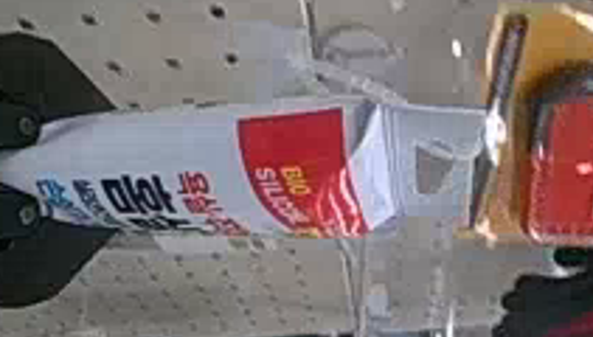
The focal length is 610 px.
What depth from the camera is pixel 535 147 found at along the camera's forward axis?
21.7cm

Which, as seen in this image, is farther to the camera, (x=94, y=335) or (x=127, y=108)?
(x=94, y=335)

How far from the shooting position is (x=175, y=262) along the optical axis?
48.6 centimetres

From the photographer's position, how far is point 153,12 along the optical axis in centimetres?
28.7

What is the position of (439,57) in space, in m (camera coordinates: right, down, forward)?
(0.071, -0.055, 0.297)

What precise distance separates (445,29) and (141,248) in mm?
287

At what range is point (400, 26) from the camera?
28.2 cm

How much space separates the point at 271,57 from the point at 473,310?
374 millimetres

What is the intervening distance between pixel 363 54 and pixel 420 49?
0.090 ft

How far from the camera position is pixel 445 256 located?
0.475 m

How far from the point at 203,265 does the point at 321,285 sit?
0.101 metres

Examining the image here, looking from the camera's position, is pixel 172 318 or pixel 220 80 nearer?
pixel 220 80

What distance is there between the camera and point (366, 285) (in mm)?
517

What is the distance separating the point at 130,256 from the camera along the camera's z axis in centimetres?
47.7

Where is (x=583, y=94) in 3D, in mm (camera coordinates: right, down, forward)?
(97, -25, 197)

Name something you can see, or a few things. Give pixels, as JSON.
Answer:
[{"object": "tube", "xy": [200, 169]}]

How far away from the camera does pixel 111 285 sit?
0.519 m

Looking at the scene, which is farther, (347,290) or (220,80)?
(347,290)
